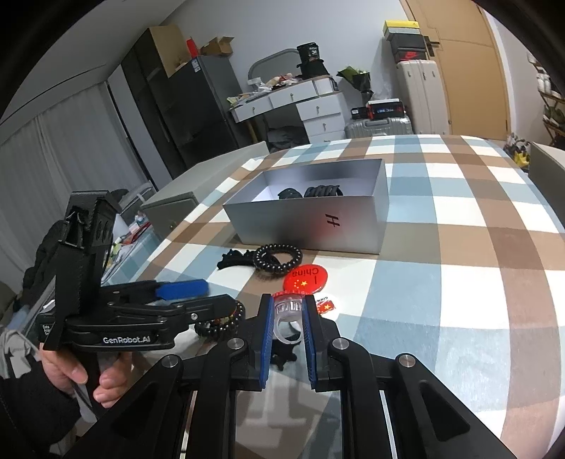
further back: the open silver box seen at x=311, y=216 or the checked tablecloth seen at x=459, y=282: open silver box
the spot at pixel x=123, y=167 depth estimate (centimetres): 241.7
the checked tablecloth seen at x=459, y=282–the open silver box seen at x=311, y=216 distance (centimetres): 15.2
